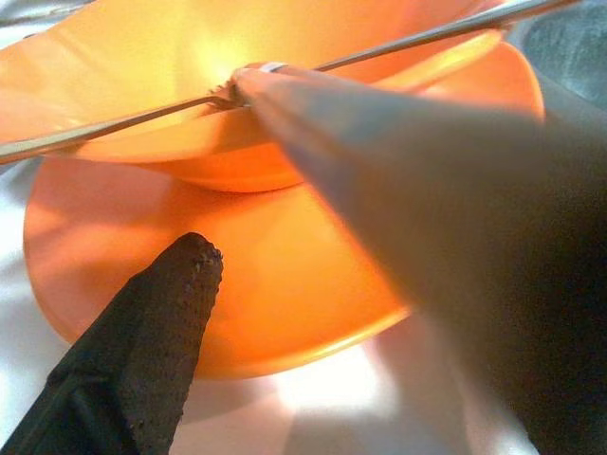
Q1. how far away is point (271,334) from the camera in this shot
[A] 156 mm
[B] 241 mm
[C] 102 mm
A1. [C] 102 mm

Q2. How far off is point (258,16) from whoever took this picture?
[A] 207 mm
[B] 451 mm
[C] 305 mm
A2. [A] 207 mm

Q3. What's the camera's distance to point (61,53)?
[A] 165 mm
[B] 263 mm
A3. [A] 165 mm

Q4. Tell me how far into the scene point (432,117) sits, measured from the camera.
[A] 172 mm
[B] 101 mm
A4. [B] 101 mm

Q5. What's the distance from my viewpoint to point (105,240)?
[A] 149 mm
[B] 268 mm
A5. [A] 149 mm

